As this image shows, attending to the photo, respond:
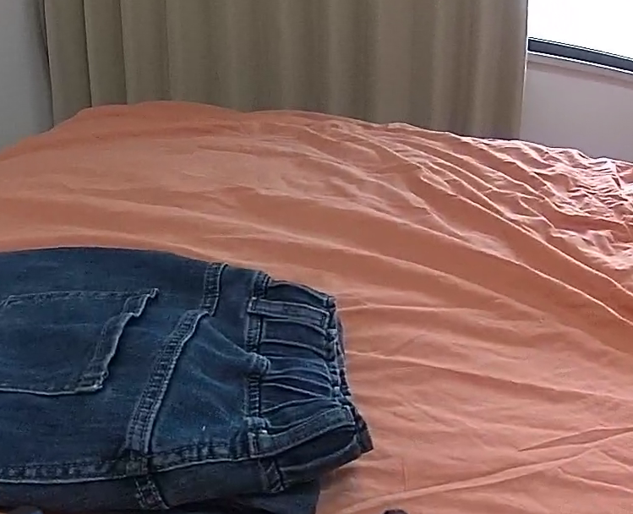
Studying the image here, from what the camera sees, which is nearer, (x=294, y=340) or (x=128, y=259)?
(x=294, y=340)

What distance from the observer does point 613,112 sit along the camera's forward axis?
5.724 ft

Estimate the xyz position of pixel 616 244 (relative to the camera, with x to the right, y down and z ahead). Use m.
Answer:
(0.382, -0.028, 0.741)

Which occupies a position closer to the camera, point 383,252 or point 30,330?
point 30,330

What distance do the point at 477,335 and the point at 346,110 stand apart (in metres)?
1.307

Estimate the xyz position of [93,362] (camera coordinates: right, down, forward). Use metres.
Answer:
(-0.126, 0.058, 0.339)

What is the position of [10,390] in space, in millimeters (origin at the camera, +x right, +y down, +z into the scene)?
(-174, 73, 326)

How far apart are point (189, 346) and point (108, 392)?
0.188ft

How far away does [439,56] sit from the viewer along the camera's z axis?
1630 mm

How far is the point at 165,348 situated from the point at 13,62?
1.591m

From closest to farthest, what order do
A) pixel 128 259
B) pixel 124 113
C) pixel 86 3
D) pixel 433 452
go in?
pixel 433 452, pixel 128 259, pixel 124 113, pixel 86 3

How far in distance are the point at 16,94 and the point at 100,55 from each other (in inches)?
10.77

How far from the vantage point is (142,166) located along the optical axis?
81.8 cm

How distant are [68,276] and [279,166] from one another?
454 millimetres

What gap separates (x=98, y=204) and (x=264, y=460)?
47.0cm

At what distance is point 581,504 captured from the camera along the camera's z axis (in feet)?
1.068

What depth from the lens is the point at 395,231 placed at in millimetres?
644

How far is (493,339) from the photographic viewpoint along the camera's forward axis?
0.497 m

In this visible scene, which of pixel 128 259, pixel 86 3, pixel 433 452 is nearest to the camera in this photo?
pixel 433 452

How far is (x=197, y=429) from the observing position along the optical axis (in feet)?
0.998

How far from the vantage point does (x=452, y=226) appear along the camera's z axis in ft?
2.374

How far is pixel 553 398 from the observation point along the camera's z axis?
0.425 m
